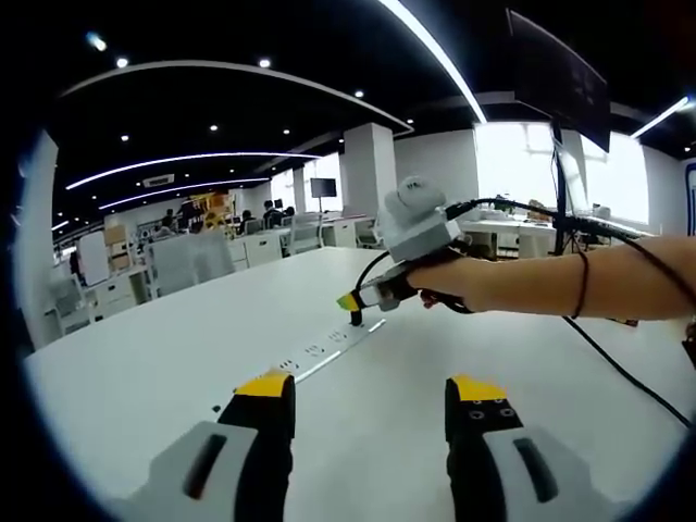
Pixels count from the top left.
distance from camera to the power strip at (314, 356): 26.8 cm
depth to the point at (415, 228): 21.6 cm
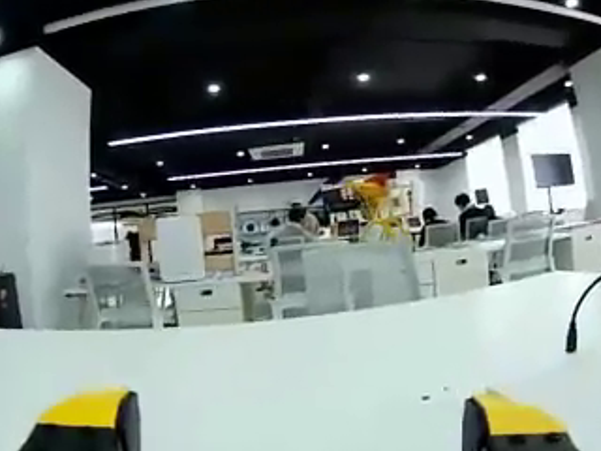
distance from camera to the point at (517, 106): 500.5 cm
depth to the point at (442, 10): 299.6 cm
